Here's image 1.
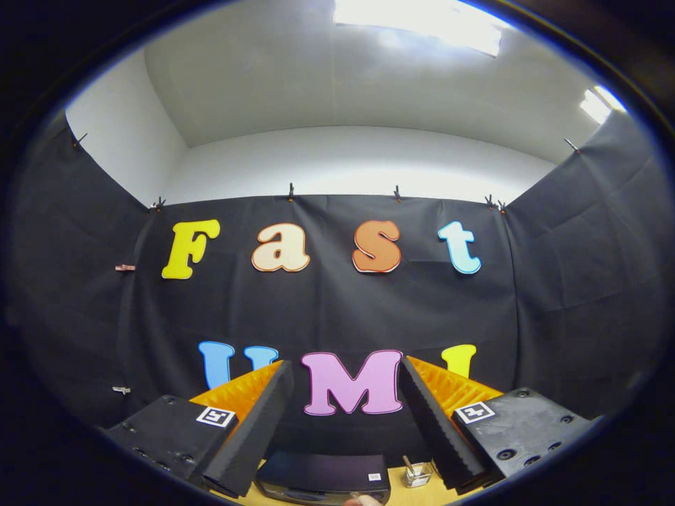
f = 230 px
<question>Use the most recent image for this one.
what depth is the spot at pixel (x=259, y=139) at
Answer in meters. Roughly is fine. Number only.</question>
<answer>2.0</answer>
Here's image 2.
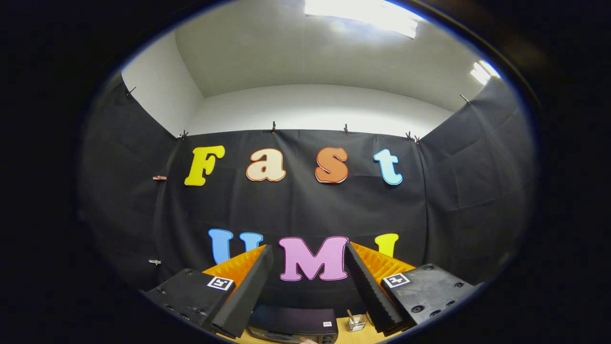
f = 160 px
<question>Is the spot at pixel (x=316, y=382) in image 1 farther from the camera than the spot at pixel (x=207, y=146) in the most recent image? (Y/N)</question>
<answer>N</answer>
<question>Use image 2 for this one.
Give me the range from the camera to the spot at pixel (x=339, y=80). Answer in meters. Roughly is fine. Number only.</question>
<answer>2.0</answer>
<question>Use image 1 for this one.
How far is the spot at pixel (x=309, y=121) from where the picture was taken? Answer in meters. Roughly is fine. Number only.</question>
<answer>2.0</answer>
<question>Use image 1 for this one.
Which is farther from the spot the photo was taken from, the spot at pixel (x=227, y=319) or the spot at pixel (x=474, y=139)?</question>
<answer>spot at pixel (x=474, y=139)</answer>
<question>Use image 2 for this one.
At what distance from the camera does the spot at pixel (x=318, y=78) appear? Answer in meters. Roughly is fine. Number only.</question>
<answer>1.9</answer>
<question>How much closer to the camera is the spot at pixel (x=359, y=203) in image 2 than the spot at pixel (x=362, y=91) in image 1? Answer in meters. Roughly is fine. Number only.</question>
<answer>0.9</answer>
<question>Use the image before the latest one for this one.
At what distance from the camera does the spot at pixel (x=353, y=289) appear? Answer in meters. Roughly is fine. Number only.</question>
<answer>0.8</answer>
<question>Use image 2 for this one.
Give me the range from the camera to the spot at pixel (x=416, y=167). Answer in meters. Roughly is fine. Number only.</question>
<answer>1.0</answer>
